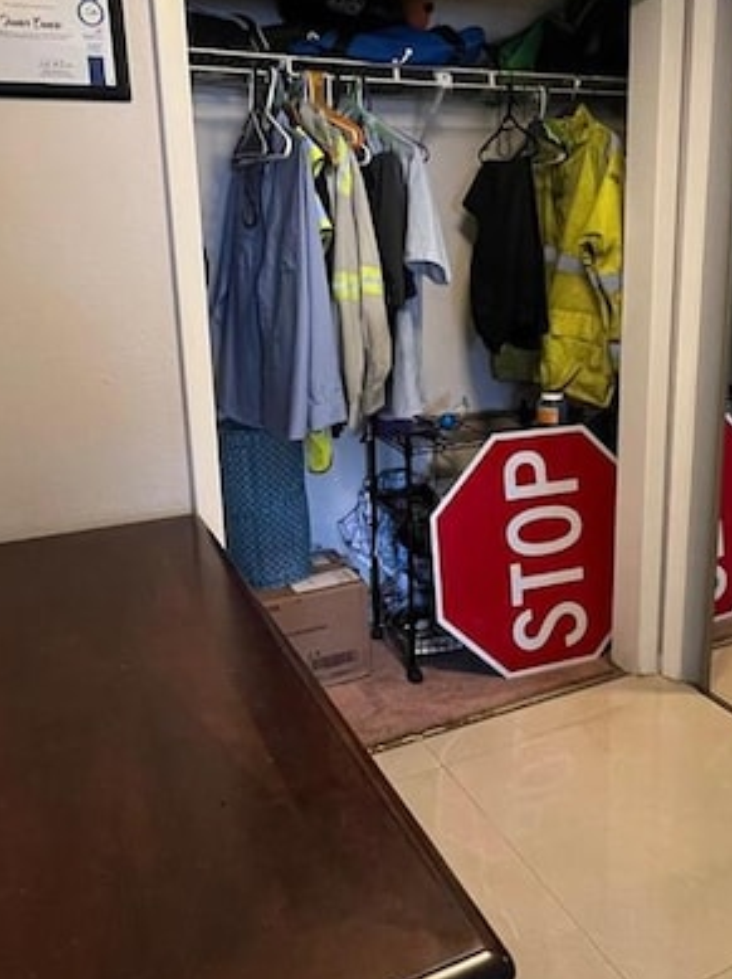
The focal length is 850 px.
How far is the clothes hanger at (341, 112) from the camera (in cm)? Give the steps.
Endpoints: (306, 75), (369, 145)
Actual span ≈ 26.2 cm
Apparent span = sqrt((369 - 306)^2 + (145 - 75)^2) = 94 px
Depth = focal length * actual span / apparent span = 850 * 26.2 / 94 = 236.9 cm
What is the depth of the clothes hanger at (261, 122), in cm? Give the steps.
Endpoints: (270, 70), (248, 163)
Actual span ≈ 26.0 cm
Apparent span = sqrt((270 - 248)^2 + (163 - 70)^2) = 96 px
Depth = focal length * actual span / apparent span = 850 * 26.0 / 96 = 230.2 cm
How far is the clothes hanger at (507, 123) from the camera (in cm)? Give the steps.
Endpoints: (515, 86), (480, 164)
Actual span ≈ 27.9 cm
Apparent span = sqrt((515 - 480)^2 + (164 - 86)^2) = 85 px
Depth = focal length * actual span / apparent span = 850 * 27.9 / 85 = 279.0 cm
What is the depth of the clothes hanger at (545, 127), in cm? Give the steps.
Endpoints: (538, 85), (550, 163)
Actual span ≈ 25.4 cm
Apparent span = sqrt((550 - 538)^2 + (163 - 85)^2) = 79 px
Depth = focal length * actual span / apparent span = 850 * 25.4 / 79 = 273.3 cm
